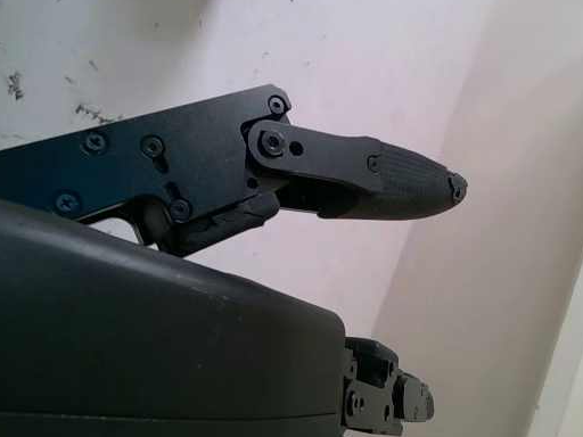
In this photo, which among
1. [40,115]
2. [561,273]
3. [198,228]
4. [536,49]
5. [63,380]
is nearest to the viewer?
[63,380]

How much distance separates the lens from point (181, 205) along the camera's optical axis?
0.269ft

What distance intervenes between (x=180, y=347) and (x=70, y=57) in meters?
0.197

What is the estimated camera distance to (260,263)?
0.372 metres

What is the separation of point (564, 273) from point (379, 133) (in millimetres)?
308

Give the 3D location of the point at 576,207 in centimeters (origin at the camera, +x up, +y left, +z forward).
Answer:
(1.4, -38.1, 58.0)

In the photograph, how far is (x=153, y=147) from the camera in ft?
0.267

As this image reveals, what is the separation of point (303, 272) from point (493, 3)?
58.8 centimetres

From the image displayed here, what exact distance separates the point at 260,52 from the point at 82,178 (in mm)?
273

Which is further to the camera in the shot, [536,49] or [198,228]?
[536,49]

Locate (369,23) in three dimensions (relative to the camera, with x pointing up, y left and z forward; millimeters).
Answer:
(193, -77, 435)

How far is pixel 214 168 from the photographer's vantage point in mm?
86

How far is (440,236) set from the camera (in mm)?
631

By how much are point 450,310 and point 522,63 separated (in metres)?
0.389

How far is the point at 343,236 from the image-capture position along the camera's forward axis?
482 mm

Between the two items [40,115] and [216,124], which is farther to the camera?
[40,115]

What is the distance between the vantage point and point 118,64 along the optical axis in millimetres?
235

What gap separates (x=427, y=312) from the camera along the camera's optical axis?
0.610 metres

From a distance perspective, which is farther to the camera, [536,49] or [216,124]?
[536,49]

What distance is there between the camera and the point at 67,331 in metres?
0.057

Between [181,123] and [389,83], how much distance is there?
45.4cm

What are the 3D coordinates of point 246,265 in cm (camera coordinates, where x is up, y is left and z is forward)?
(-3.7, 3.5, 35.8)

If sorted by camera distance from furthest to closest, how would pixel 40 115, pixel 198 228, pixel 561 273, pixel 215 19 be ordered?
1. pixel 561 273
2. pixel 215 19
3. pixel 40 115
4. pixel 198 228
